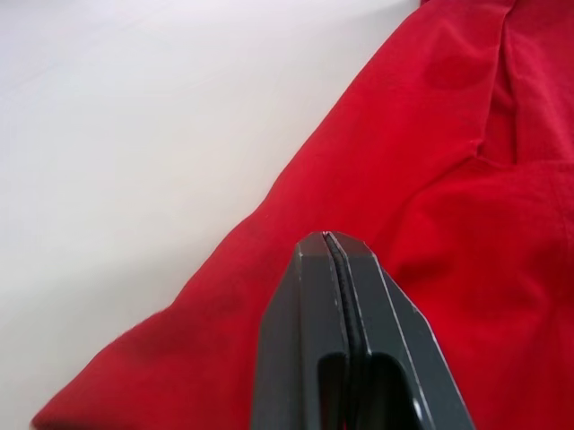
(1) Tell me the distance from the viewpoint to the spot at (382,56).
A: 105mm
B: 350mm
C: 57mm
D: 191mm
Solution: D
(2) How far is the spot at (388,97) away from the spot at (531,99)?
A: 33mm
B: 67mm
Solution: B
(3) Find the depth of the spot at (360,265).
A: 23mm
B: 14mm
C: 41mm
D: 70mm
Solution: D
(4) More than 100mm between the camera and the spot at (384,74)?
A: Yes
B: No
Solution: A
(5) Depth to the spot at (531,99), please.
A: 165mm
B: 94mm
C: 511mm
D: 290mm
Solution: A
(6) What is the depth value of the spot at (419,82)?
A: 65mm
B: 175mm
C: 107mm
D: 40mm
Solution: B
(7) At what distance from the camera does the spot at (388,97) appear?
A: 272mm
B: 170mm
Solution: B
(8) How far is the spot at (414,69) from where the picture was taken?
A: 180mm
B: 320mm
Solution: A
